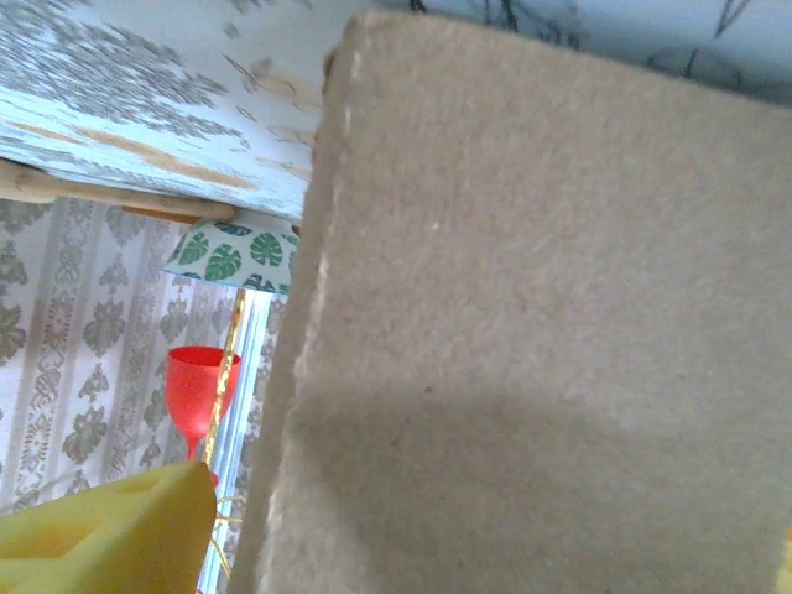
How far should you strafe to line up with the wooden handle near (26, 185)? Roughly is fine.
Left by 264 millimeters
